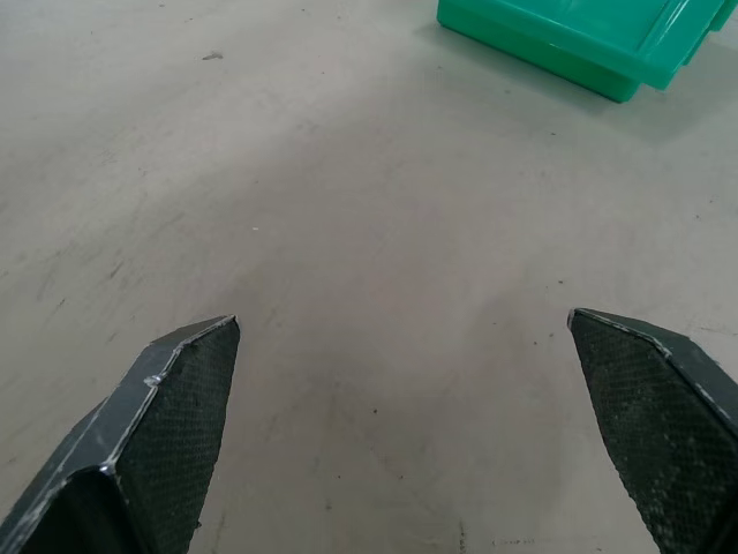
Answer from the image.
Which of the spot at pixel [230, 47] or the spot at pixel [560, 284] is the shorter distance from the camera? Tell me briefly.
The spot at pixel [560, 284] sits closer.
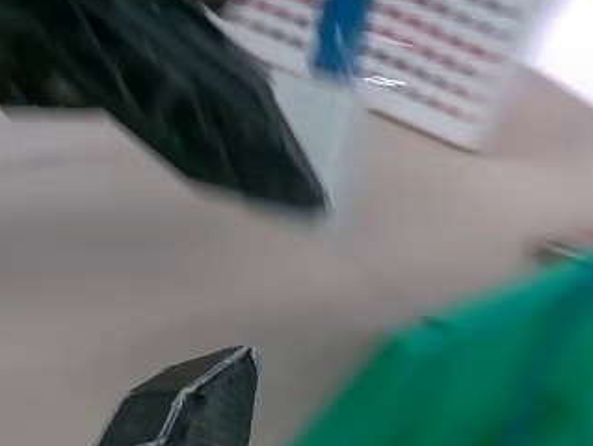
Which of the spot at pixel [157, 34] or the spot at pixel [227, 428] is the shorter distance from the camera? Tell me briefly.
The spot at pixel [227, 428] sits closer.
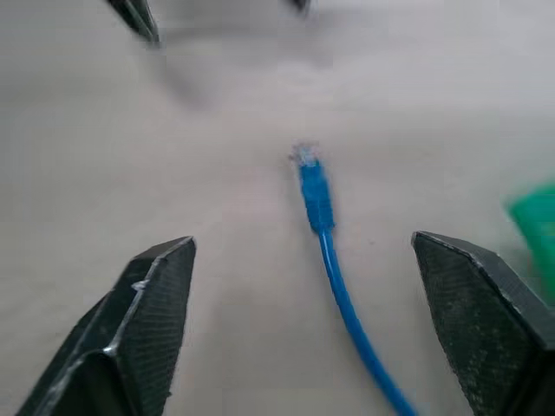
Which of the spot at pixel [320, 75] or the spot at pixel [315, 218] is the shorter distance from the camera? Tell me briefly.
The spot at pixel [315, 218] sits closer.
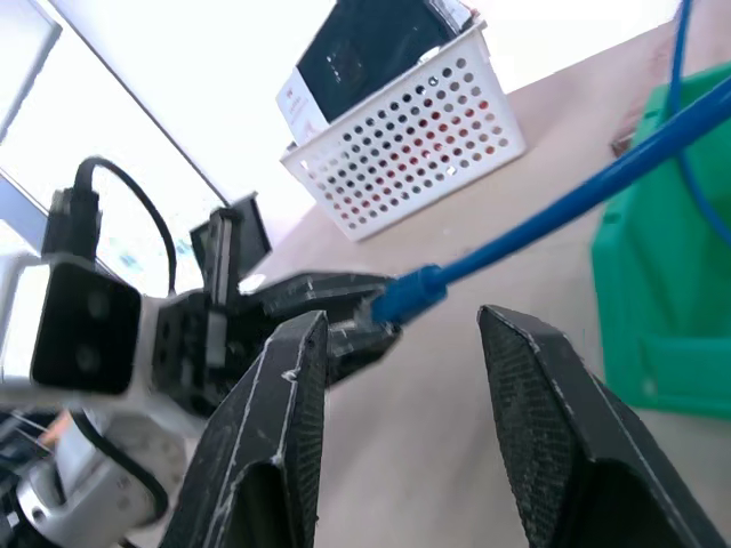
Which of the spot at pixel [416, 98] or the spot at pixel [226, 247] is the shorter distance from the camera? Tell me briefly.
The spot at pixel [226, 247] sits closer.
